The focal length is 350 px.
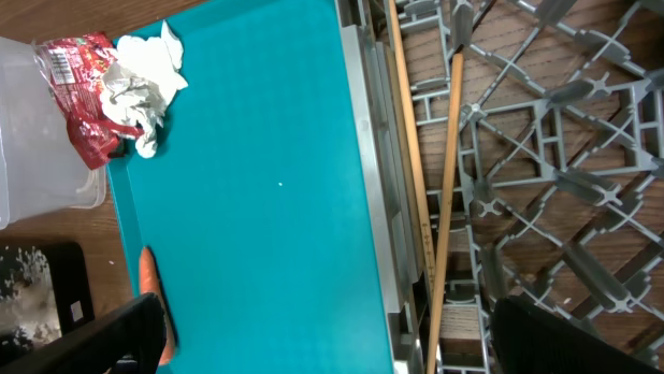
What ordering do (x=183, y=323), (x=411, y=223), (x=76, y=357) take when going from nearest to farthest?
(x=76, y=357)
(x=411, y=223)
(x=183, y=323)

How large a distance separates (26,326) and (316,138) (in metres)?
0.515

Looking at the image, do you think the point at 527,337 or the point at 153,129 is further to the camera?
the point at 153,129

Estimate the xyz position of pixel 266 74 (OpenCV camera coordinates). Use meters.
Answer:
(-0.058, -0.101, 0.311)

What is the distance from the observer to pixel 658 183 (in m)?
0.224

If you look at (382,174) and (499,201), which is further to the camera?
(499,201)

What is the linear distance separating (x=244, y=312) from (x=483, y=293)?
231mm

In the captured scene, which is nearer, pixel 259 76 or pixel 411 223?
pixel 411 223

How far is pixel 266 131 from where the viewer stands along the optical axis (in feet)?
1.047

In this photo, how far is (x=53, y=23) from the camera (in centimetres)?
40.3

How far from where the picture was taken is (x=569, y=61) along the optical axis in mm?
228

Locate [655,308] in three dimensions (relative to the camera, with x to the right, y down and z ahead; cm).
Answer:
(21.3, 8.0, 23.1)

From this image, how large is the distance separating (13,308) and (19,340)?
5.2cm

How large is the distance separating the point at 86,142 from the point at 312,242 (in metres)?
0.253

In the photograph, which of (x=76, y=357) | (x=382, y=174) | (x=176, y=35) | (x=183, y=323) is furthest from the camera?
(x=183, y=323)

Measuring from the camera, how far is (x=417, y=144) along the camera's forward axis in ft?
0.831

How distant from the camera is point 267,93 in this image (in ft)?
1.028

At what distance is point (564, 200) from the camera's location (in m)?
0.243

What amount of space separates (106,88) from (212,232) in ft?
0.544

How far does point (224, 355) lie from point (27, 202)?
24.6 cm

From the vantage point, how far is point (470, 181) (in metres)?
0.252

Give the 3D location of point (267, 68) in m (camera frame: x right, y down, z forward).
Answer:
(-0.057, -0.106, 0.310)

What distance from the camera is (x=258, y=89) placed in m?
0.316
